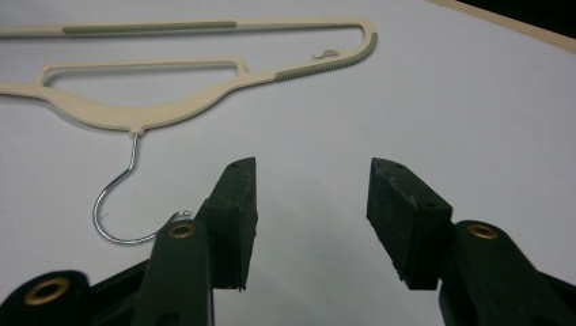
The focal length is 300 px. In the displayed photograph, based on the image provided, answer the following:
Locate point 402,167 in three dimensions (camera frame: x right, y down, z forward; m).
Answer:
(0.036, 0.002, 0.093)

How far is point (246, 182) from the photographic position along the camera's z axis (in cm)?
8.6

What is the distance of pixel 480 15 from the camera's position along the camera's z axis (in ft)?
1.17

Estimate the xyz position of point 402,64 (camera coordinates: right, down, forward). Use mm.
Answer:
(105, -90, 268)

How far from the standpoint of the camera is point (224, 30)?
0.937ft

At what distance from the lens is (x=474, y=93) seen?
0.25m

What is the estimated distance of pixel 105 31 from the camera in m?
0.27

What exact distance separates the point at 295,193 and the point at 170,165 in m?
0.08

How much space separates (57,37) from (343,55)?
0.26 meters

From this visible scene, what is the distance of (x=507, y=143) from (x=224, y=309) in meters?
0.22

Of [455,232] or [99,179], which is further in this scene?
[99,179]

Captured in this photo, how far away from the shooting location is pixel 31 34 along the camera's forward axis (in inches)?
10.28

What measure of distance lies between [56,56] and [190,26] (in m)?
0.12

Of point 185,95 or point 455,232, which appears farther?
point 185,95

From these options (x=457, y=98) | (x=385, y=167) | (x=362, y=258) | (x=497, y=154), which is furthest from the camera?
(x=457, y=98)

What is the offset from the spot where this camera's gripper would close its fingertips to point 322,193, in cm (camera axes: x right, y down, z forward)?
(1.3, 1.2, 6.9)

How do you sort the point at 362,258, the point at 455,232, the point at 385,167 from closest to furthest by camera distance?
1. the point at 455,232
2. the point at 385,167
3. the point at 362,258

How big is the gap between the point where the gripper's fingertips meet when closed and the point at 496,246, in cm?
6.2

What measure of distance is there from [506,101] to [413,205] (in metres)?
0.24

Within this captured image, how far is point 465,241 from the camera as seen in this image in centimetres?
6.5

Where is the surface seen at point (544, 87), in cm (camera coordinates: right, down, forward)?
(22.7, -6.7, 26.0)

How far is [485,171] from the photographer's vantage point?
20.0 centimetres

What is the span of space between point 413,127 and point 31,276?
0.25 meters

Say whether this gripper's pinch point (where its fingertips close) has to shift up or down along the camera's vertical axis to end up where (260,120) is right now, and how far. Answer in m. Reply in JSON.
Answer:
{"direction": "up", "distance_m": 0.038}

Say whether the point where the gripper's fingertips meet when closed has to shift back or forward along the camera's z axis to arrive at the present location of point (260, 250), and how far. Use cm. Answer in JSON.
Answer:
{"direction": "forward", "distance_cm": 4.5}

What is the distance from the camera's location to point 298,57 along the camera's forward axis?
26.5 centimetres

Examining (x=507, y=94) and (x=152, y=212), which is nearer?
(x=152, y=212)
